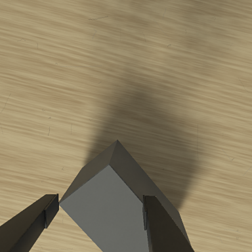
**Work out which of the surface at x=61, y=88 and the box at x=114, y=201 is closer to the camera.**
The box at x=114, y=201.

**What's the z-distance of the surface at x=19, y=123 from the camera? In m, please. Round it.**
0.23 meters.

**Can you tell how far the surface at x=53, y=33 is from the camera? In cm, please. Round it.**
21 centimeters.

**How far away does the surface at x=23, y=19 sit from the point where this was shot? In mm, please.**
213 millimeters.

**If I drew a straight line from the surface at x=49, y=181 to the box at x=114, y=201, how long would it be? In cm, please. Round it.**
12 centimeters.

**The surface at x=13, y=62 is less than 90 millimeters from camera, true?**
No.

